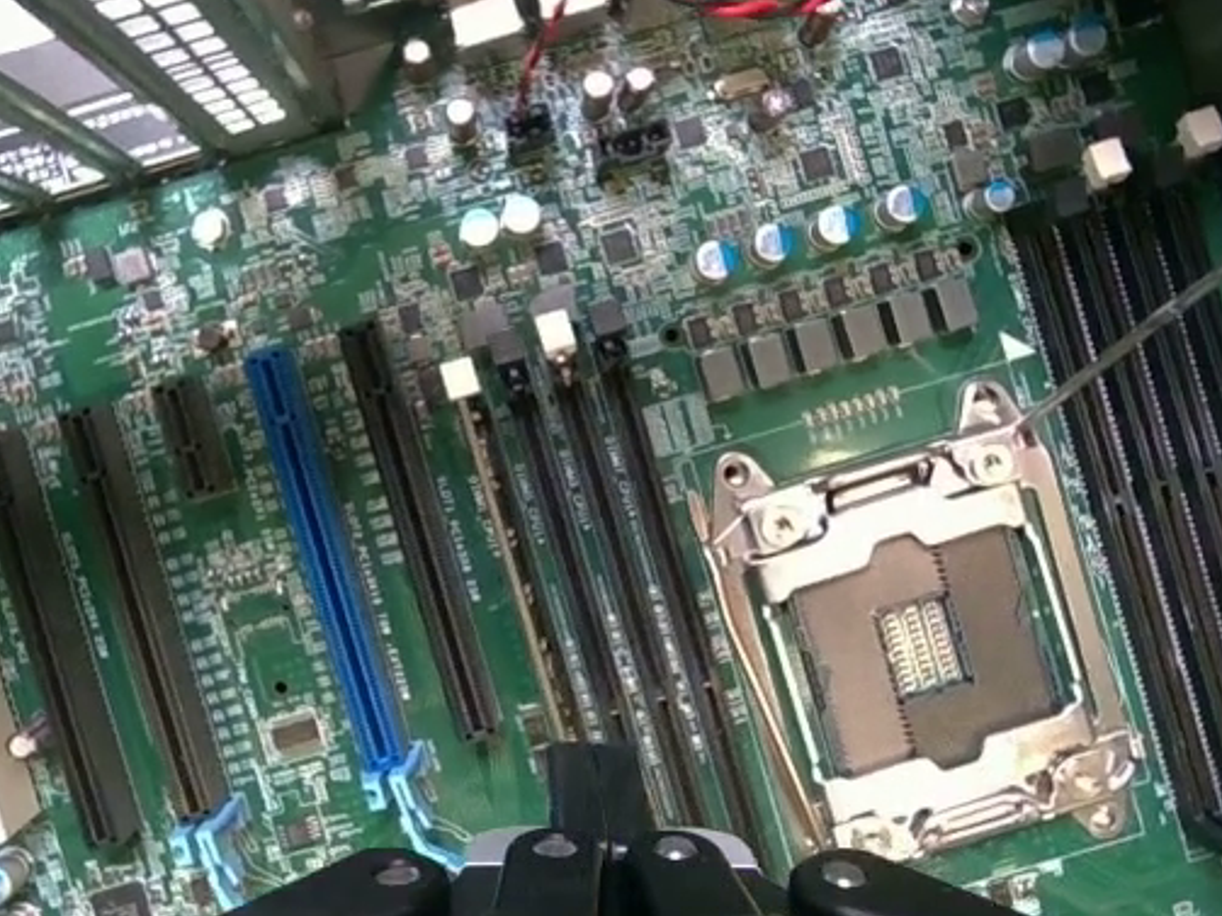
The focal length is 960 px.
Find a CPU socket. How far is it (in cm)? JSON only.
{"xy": [909, 618], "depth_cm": 20.7}
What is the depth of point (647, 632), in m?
0.205
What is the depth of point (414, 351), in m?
0.207
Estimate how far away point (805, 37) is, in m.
0.206
